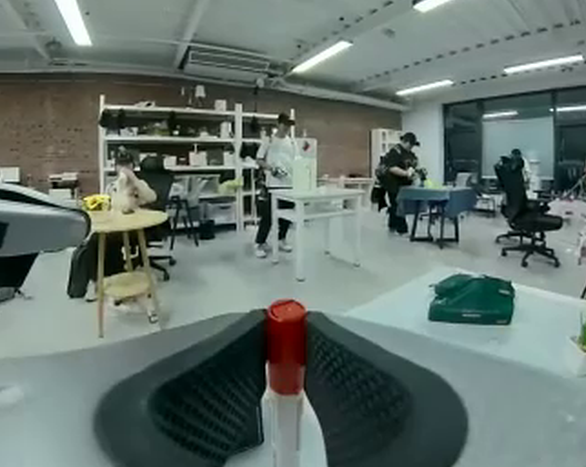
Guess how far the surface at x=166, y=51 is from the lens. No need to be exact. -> Roughly 3.2 metres.
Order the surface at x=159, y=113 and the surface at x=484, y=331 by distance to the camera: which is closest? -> The surface at x=484, y=331.
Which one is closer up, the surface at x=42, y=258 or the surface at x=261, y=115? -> The surface at x=42, y=258.
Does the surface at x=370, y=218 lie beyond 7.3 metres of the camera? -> No.
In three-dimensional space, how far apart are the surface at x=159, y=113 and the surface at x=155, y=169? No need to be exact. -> Roughly 1.6 metres.
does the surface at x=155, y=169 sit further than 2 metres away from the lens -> Yes.
